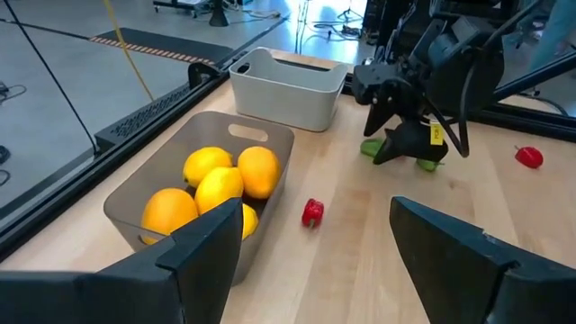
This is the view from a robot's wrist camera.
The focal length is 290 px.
Query: If the photo were read like a map with north at the top, which of the yellow lemon seen at [211, 157] or the red pepper seen at [312, 214] would be further south?
Result: The red pepper.
Query: If the robot collected items in top-down order as shown in the photo, which of the yellow lemon seen at [211, 157] or the red pepper seen at [312, 214] would be collected earlier?
Result: The yellow lemon.
Query: If the photo were rotated 180 degrees, which side of the yellow lemon seen at [211, 157] would the red pepper seen at [312, 214] be on, left or right?
Result: Left.
Query: Annotating this image, I draw a line starting at the gripper and ending at the yellow lemon seen at [211, 157]. Does it head right or left?
Result: Left.
